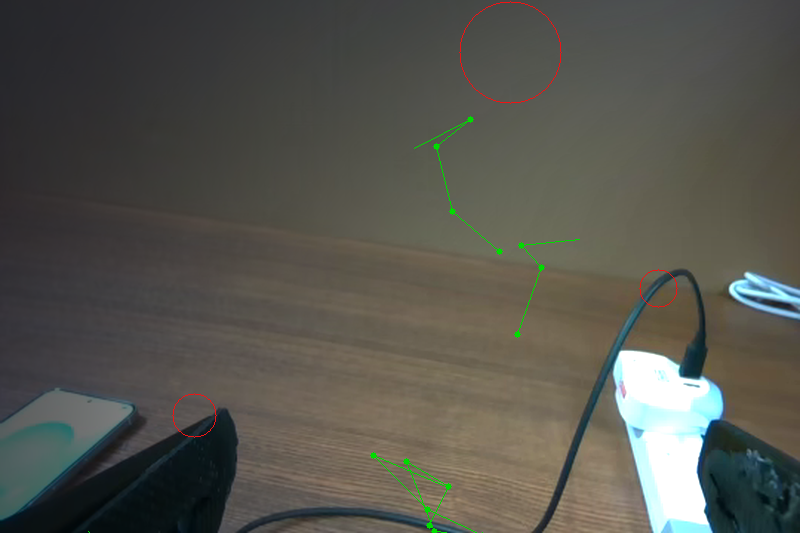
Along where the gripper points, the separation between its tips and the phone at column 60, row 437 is 14.8 cm.
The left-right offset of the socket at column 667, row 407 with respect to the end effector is 13.4 cm to the right.
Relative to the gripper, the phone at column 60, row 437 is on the left.
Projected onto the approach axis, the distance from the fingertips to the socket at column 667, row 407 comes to 18.6 cm.
